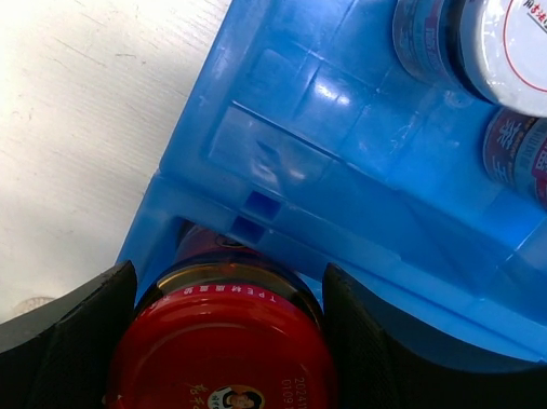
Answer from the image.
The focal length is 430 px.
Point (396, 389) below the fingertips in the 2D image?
Yes.
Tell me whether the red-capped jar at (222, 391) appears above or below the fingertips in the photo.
The red-capped jar at (222, 391) appears below the fingertips in the photo.
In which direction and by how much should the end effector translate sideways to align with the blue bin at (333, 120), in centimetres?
5.4 cm to the right or so.
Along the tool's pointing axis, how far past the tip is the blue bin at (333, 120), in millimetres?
Still 112 mm.
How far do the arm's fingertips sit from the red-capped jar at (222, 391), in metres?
roughly 0.050 m
